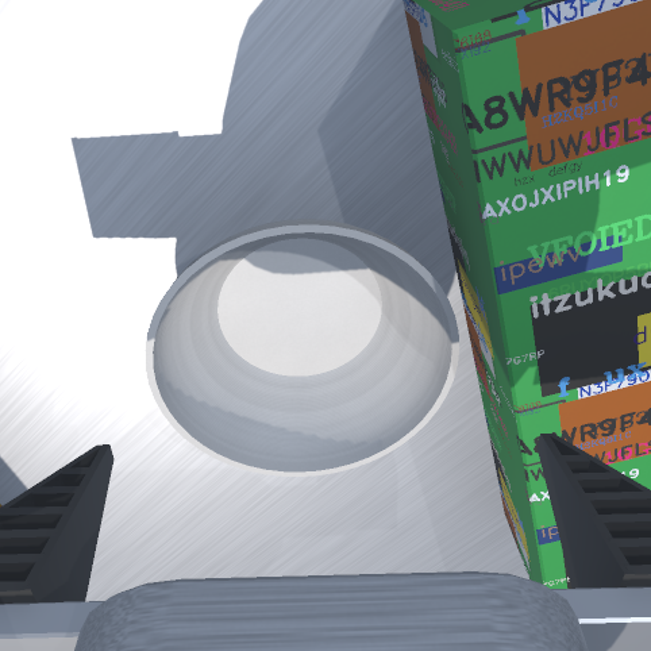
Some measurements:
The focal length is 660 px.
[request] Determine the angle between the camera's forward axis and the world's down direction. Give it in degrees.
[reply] 35°
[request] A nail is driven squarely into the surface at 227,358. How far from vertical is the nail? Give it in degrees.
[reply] 49°
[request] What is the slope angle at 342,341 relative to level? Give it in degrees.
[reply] 0°
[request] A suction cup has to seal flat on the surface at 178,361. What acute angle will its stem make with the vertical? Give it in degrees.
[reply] 61°
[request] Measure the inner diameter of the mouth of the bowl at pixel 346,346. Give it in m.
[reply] 0.08 m
